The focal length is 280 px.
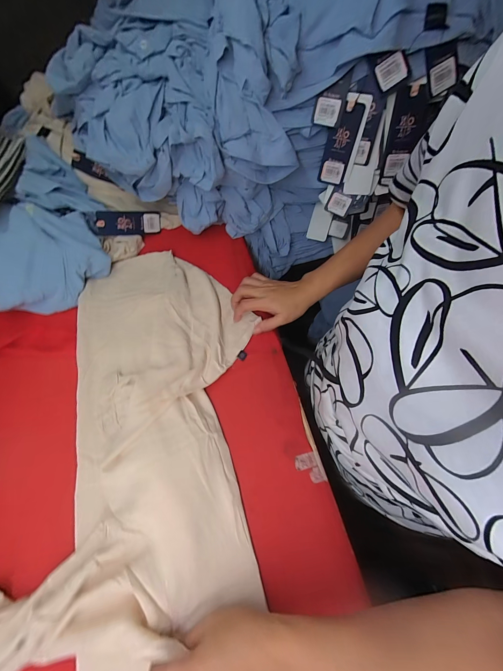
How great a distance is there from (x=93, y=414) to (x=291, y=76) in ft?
1.834

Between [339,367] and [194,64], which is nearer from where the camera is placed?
[339,367]

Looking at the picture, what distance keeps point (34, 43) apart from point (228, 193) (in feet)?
2.630

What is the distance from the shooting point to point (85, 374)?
425 millimetres

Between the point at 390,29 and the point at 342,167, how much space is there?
0.162 metres

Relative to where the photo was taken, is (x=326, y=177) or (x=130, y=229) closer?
(x=326, y=177)

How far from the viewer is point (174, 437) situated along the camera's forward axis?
377mm

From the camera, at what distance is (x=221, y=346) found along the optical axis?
0.456m

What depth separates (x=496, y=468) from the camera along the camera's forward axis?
17.6 cm

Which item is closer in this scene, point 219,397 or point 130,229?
point 219,397

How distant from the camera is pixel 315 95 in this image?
406mm

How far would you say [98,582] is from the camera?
0.308 metres

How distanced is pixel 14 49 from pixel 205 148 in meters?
0.863

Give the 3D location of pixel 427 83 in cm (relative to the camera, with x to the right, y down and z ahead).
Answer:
(24.4, -34.9, 38.2)

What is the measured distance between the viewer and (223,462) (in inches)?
14.96

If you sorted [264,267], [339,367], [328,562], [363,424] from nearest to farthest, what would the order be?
[363,424], [339,367], [328,562], [264,267]

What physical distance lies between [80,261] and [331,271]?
0.428m

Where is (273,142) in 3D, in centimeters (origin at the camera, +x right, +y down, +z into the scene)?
(3.4, -30.0, 42.9)

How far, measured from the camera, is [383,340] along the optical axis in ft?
0.787

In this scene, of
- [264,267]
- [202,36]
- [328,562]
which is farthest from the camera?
[264,267]

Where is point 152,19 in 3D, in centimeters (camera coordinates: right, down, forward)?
(-14.1, -44.7, 38.6)

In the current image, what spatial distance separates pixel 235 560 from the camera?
0.336m

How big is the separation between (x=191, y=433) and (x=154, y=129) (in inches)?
17.87
